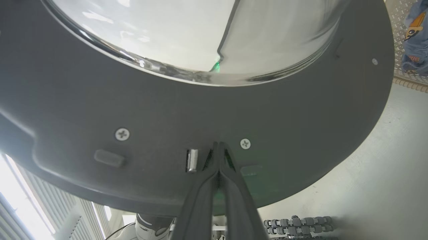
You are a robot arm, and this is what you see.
How much distance separates the camera from the spot at column 395, row 17?
0.289 metres
Could you work out the distance between the spot at column 358, row 205 and the spot at column 358, row 225?
0.048 metres
Give the depth of the spot at column 364, row 200 relative to the camera.
0.389 metres
